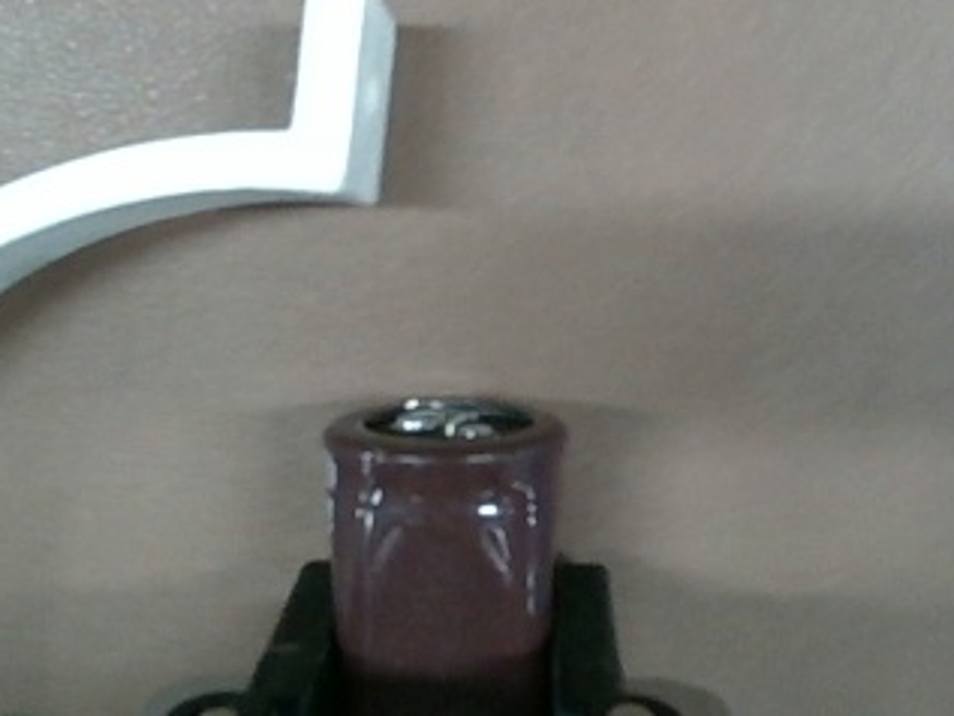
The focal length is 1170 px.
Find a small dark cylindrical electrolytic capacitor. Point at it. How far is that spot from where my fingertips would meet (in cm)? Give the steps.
Where the fingertips would meet: at (451, 673), depth ≈ 16.4 cm
Small dark cylindrical electrolytic capacitor: at (443, 482), depth ≈ 13.3 cm
Forward = object depth − fingertip depth = 13.3 − 16.4 = -3.1 cm
Right of the fingertips ≈ 0.1 cm
Down from the fingertips ≈ -3.4 cm
Distance = √(forward² + right² + down²) = √((-3.1)² + 0.1² + (-3.4)²) = 4.6 cm
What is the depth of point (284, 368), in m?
0.164
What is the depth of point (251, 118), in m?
0.163
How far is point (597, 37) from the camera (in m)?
0.162
